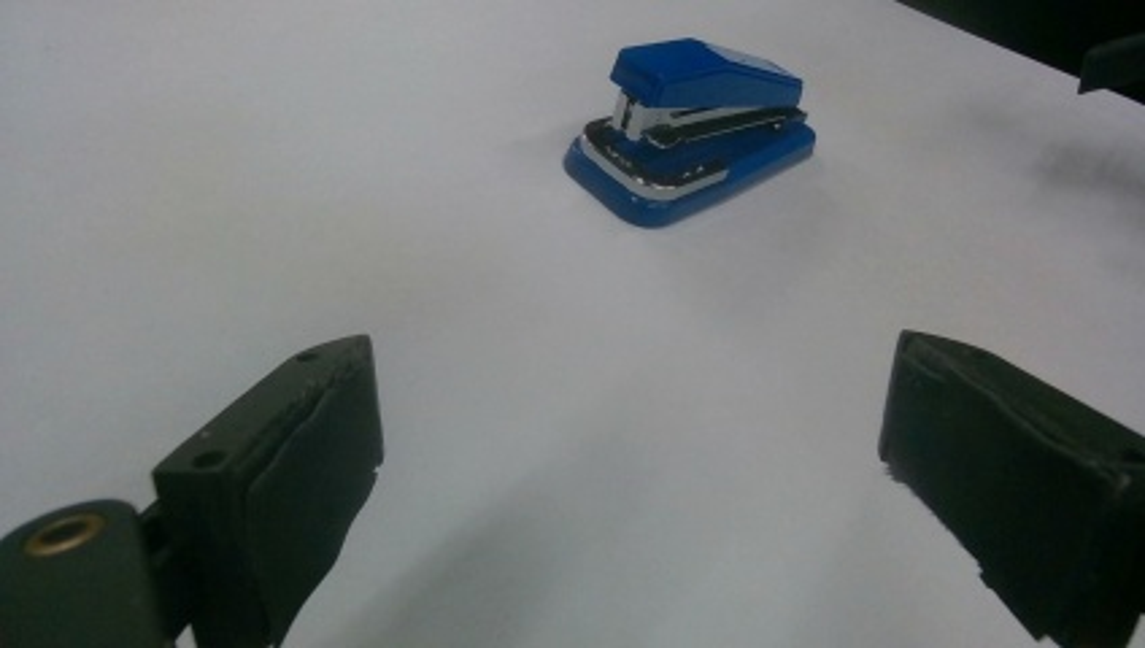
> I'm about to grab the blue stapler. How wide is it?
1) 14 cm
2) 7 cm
2)
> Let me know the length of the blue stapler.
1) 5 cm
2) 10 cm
2)
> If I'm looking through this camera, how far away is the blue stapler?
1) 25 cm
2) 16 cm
1)
